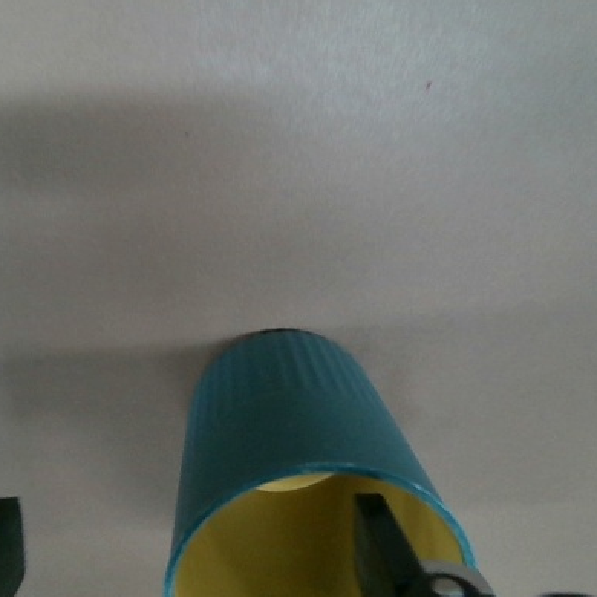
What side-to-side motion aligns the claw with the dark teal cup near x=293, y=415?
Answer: 3.0 cm right
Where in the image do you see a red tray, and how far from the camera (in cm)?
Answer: Red tray not visible
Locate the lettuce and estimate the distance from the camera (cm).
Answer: No lettuce in this image
